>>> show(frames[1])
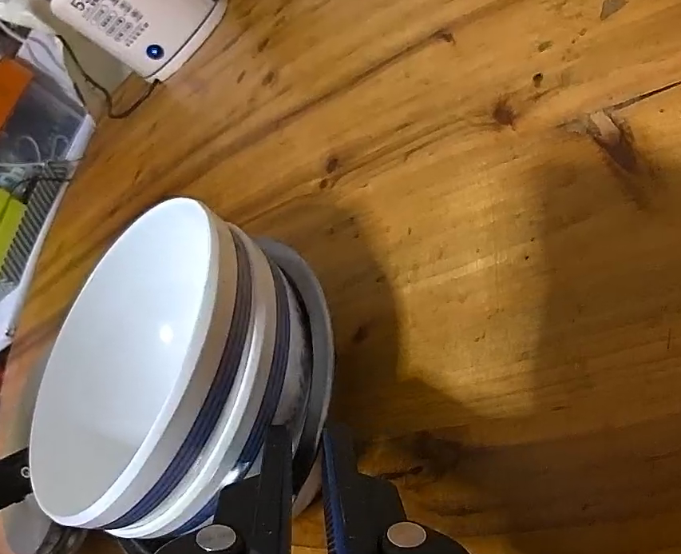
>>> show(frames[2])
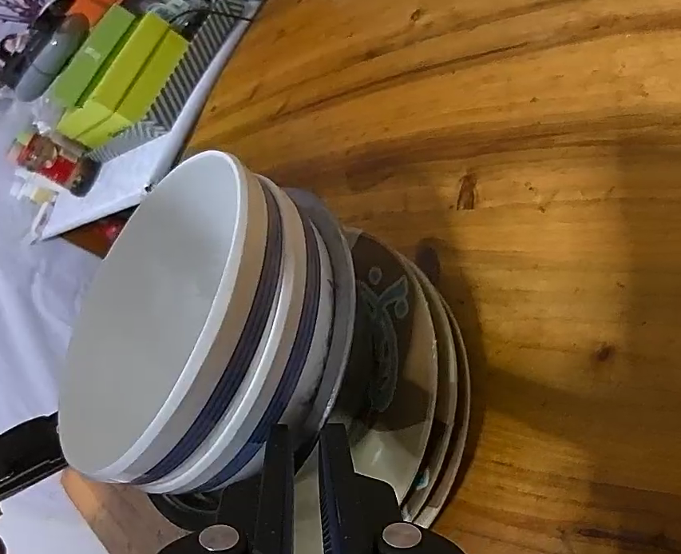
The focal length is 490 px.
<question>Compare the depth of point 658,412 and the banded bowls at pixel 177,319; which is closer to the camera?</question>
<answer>Point 658,412</answer>
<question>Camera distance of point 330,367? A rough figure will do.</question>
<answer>5 inches</answer>
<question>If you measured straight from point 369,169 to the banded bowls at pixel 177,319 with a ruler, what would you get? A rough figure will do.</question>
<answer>5 inches</answer>
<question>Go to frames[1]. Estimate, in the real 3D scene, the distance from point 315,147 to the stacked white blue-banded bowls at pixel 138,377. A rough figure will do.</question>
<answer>6 inches</answer>
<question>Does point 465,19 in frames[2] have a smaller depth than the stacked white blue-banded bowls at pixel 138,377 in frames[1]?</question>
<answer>Nope</answer>
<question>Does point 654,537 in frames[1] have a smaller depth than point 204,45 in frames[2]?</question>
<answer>Yep</answer>
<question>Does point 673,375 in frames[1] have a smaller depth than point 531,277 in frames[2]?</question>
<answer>Yep</answer>
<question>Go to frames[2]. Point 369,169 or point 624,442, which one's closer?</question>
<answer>Point 624,442</answer>
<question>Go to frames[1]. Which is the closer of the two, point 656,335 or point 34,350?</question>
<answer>Point 656,335</answer>
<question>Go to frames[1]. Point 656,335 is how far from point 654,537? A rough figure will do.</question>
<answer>2 inches</answer>
